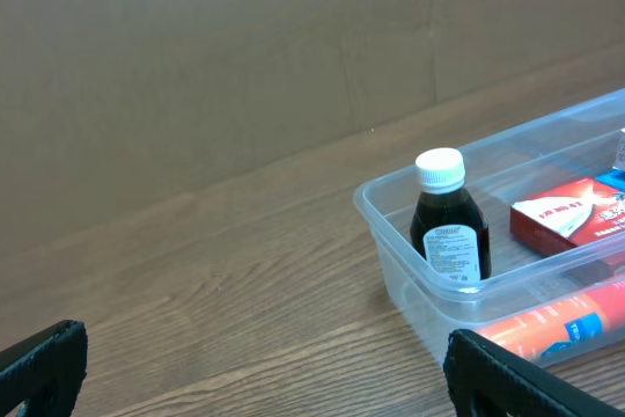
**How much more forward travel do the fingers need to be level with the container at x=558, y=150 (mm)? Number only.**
230

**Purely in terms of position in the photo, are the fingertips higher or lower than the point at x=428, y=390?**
higher

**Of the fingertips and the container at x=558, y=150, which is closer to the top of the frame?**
the container at x=558, y=150

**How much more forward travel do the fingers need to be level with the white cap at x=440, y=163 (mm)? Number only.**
168

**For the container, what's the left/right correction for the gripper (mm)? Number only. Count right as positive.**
+244

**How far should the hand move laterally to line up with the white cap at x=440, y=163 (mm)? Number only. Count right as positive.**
+117

